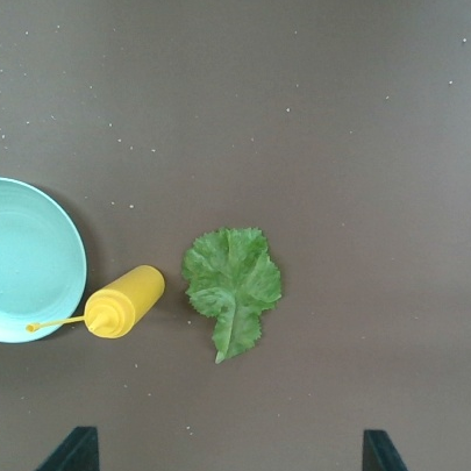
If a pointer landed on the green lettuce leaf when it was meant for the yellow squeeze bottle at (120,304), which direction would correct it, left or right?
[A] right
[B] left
[B] left
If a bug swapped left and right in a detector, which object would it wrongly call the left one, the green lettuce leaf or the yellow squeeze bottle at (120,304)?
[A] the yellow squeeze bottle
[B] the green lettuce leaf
[B] the green lettuce leaf
